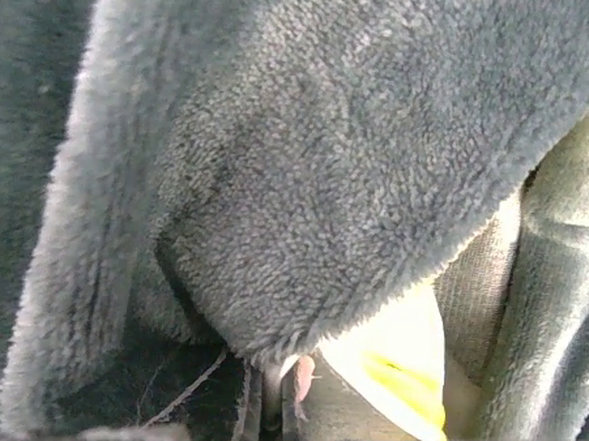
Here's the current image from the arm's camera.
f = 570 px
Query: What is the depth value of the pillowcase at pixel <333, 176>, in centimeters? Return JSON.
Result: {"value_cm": 11.1}
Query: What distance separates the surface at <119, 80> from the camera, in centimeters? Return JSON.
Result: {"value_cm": 10.3}
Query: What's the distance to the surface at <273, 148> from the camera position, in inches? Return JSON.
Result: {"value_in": 4.4}
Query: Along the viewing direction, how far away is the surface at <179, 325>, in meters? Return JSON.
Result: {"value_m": 0.122}
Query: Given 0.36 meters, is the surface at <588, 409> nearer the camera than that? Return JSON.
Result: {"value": true}
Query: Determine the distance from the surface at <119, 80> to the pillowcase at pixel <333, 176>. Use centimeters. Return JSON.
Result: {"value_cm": 4.3}
